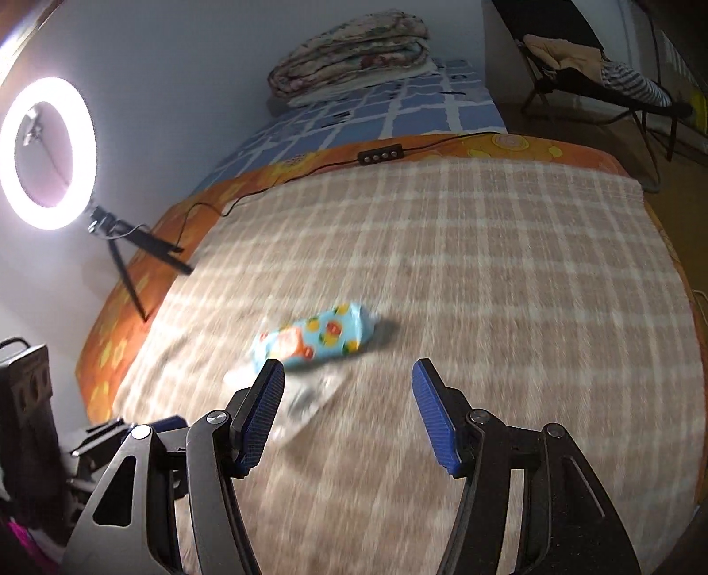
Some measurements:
**Could you estimate how far pixel 375,457 is from the camera (cm)?**
14.9

**Depth reading at pixel 150,391 (cm)?**
25.1

**what is distance of pixel 548,317 to the camera
(in cm)**
15.8

**Pixel 238,476 or pixel 286,101: which one is farther away from the camera?**
pixel 286,101

**does pixel 517,444 sit closer to the lens than pixel 182,375 does**
yep

